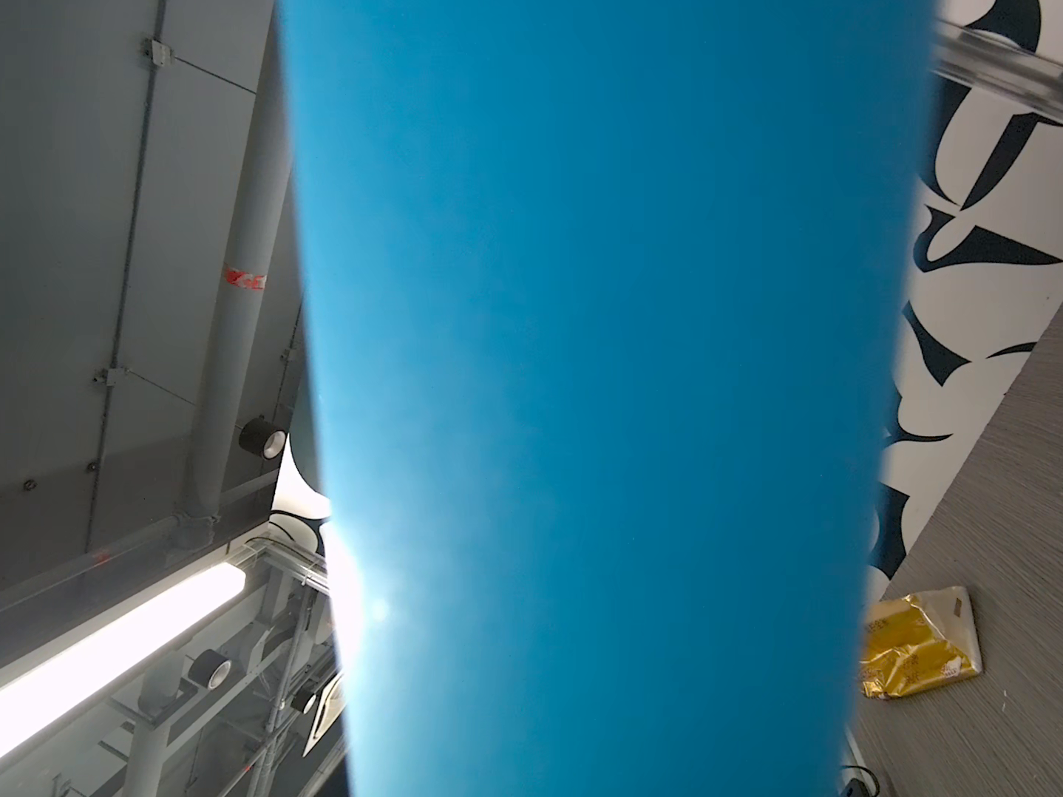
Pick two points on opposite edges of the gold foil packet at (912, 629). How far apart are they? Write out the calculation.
Real span ≈ 9.6 cm
Edge pixels: (906, 596), (925, 689)
Span in pixels = √((925 − 906)² + (689 − 596)²) = 95 px
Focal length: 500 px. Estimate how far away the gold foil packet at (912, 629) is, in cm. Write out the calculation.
Distance = focal length × real span / span in pixels = 500 × 9.6 / 95 = 50.5 cm
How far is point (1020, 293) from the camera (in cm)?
62.0
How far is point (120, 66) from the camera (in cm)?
202.7
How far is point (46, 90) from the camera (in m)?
1.849
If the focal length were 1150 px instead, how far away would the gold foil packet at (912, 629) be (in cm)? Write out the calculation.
Distance = focal length × real span / span in pixels = 1150 × 9.6 / 95 = 116.2 cm
